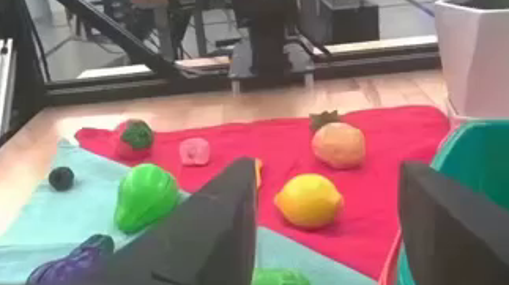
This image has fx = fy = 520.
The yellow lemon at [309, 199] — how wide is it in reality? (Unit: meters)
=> 0.045 m
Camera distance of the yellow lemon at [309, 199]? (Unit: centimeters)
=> 40.4 cm
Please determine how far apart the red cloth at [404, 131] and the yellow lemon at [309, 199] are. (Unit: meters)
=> 0.204 m
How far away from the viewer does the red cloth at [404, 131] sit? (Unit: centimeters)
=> 56.7 cm
